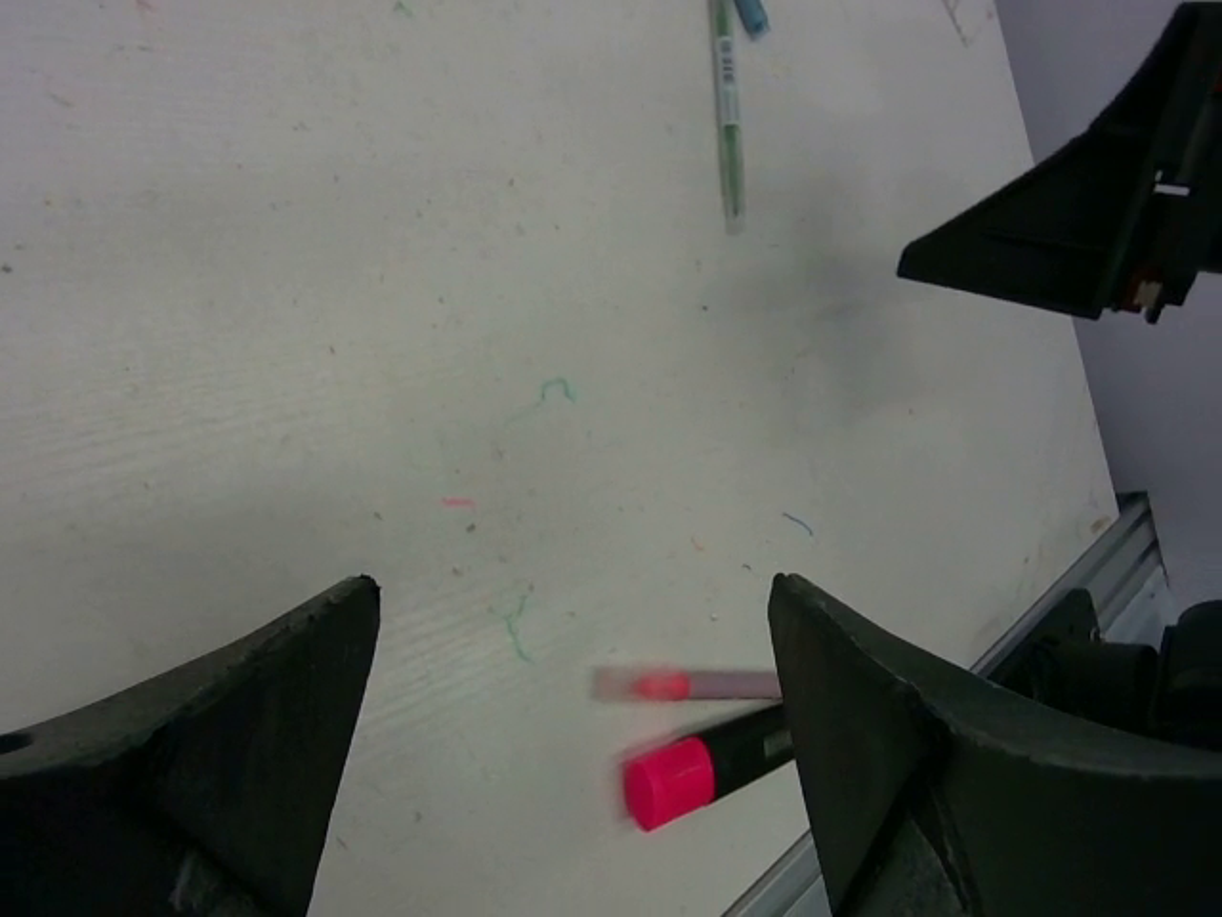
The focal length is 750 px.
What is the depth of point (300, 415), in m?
0.226
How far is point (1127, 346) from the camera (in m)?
0.657
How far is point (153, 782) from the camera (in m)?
0.072
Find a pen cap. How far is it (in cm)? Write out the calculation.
Pixel: (669, 782)
Endpoints: (625, 801), (713, 766)
Apparent span = √((713 − 625)² + (801 − 766)²) = 95 px
Real span ≈ 3.7 cm
Distance from the camera = focal length × real span ÷ apparent span = 750 × 3.7 ÷ 95 = 29.2 cm
